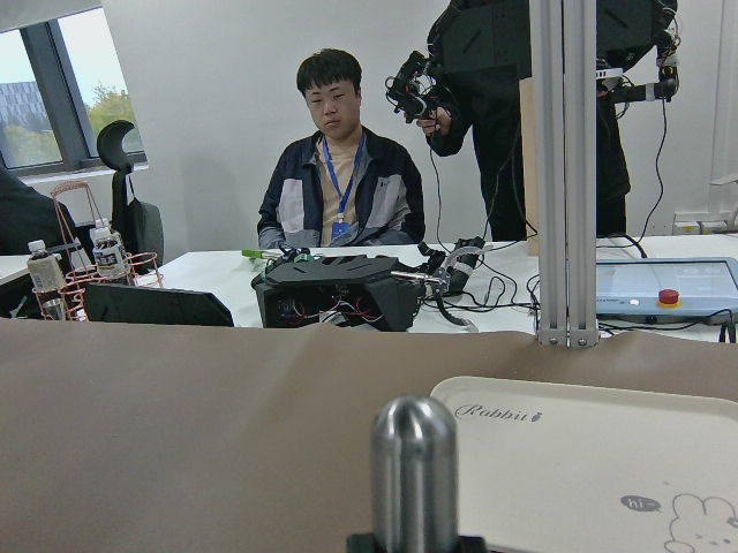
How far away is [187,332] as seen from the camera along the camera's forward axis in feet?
2.871

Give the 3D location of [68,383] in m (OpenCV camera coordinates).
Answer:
(-0.437, 0.157, 0.771)

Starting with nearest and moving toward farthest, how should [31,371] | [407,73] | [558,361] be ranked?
[558,361], [31,371], [407,73]

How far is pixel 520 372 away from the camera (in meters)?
0.616

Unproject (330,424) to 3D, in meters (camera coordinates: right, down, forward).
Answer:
(-0.044, 0.163, 0.581)

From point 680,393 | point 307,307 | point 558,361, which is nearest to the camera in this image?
point 680,393

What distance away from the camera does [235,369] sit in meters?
0.731

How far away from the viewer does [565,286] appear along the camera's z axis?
0.627 meters

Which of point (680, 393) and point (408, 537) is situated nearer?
point (408, 537)

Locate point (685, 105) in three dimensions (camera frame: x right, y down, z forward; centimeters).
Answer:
(130.9, -70.5, 220.9)

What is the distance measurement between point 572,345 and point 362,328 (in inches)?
18.18

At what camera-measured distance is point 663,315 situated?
0.858m

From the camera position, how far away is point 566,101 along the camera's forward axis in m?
0.548

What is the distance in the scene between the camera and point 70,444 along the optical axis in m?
0.621

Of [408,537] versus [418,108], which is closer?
[408,537]

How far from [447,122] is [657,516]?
126.7 cm

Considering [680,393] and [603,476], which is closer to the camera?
[603,476]

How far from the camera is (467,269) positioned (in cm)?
106.8

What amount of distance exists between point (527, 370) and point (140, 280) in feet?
3.887

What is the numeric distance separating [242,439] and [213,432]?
0.042 metres

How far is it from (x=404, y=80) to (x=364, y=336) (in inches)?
29.97

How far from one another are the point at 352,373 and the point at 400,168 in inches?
49.43

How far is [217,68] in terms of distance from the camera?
274.0cm
